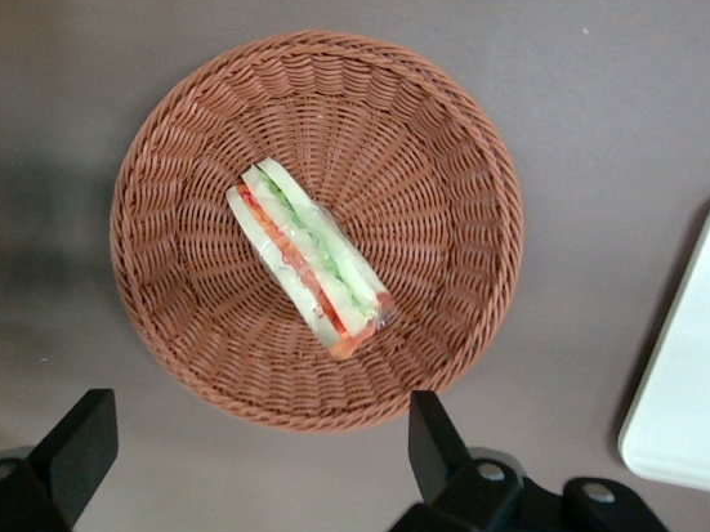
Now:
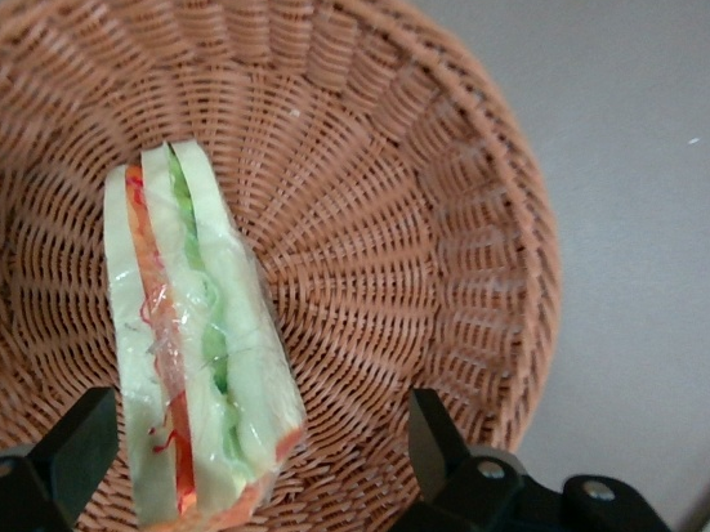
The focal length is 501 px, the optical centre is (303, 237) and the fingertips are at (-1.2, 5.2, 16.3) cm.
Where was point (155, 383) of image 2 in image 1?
[305, 288]
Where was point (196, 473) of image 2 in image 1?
[342, 321]
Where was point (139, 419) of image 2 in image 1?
[305, 307]
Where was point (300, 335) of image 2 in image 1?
[370, 248]
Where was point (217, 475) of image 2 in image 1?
[352, 316]
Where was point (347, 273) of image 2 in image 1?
[385, 201]
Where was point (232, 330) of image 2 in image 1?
[333, 251]
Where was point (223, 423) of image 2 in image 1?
[346, 294]
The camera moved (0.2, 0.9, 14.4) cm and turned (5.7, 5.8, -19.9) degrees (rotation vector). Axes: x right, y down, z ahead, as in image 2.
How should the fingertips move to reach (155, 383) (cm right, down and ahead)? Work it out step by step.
In image 1: (305, 288)
Lens distortion: small
Without the rotation = (305, 288) rotated by (-5.7, -5.8, 19.9) degrees = (228, 327)
Shift in x = 228 - 155 = 73 px
Pixels from centre = 228 - 303 = -75 px
Depth = (focal length · move right - pixels from centre · move ahead) / shift = (501 · 0.2 - (-75) · 14.4) / 73 = (100.2 - (-1080)) / 73 = 1180.2 / 73 = 16.2 cm
Right of the camera = (x - centre x) · depth / focal length = (155 - 303) · 16.2 / 501 = -4.8 cm
Down from the camera = (y - centre y) · depth / focal length = (383 - 237) · 16.2 / 501 = 4.7 cm
Offset = (right, down, depth) - fingertips = (-4.8, 4.7, 16.2) - (-1.2, 5.2, 16.3) = (-3.6, -0.5, -0.1) cm
Would closing now pinch that exact spot? maybe
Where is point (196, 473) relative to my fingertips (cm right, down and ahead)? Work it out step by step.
In image 1: (342, 321)
Lens distortion: small
Without the rotation = (342, 321) rotated by (-5.7, -5.8, 19.9) degrees = (252, 372)
Shift in y = 372 - 473 = -101 px
Pixels from centre = 372 - 237 = 135 px
Depth = (focal length · move down - pixels from centre · move ahead) / shift = (501 · 0.9 - 135 · 14.4) / (-101) = (450.9 - 1944) / (-101) = -1493.1 / (-101) = 14.8 cm
Right of the camera = (x - centre x) · depth / focal length = (196 - 303) · 14.8 / 501 = -3.2 cm
Down from the camera = (y - centre y) · depth / focal length = (473 - 237) · 14.8 / 501 = 7.0 cm
Offset = (right, down, depth) - fingertips = (-3.2, 7.0, 14.8) - (-1.2, 5.2, 16.3) = (-2.0, 1.8, -1.5) cm
Would closing now pinch that exact spot? maybe
